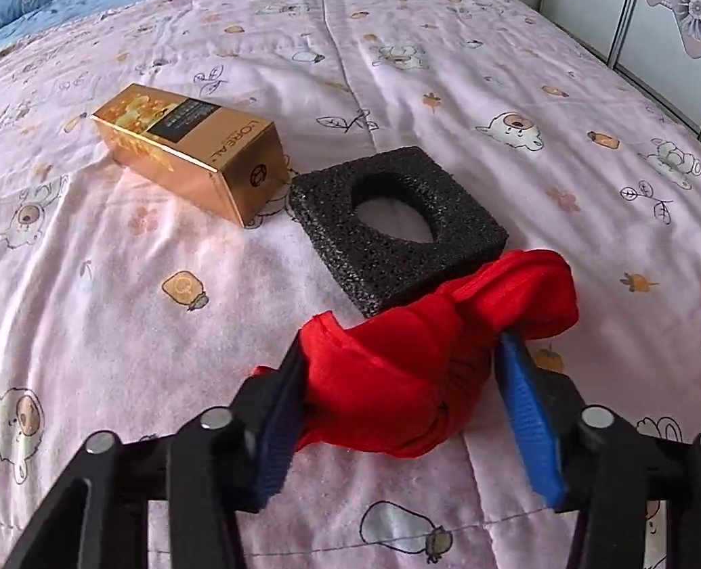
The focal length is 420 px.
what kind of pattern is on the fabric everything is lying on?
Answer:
little cartoon animals, fruit and leaf sprigs
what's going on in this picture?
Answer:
a gripper with two jaws is at a crumpled red cloth on a pink patterned bedspread, with a black foam square with a round hole and a gold l'oreal box nearby.
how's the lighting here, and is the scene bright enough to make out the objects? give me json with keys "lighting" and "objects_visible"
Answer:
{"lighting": "soft and fairly bright", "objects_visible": true}
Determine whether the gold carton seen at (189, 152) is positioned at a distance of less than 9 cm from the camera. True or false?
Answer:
False.
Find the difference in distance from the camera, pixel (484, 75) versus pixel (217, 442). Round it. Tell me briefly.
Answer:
The camera's distance to pixel (484, 75) is greater than its distance to pixel (217, 442) by 20 cm.
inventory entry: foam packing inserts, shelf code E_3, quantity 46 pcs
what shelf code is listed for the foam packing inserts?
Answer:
the shelf code listed is E_3.
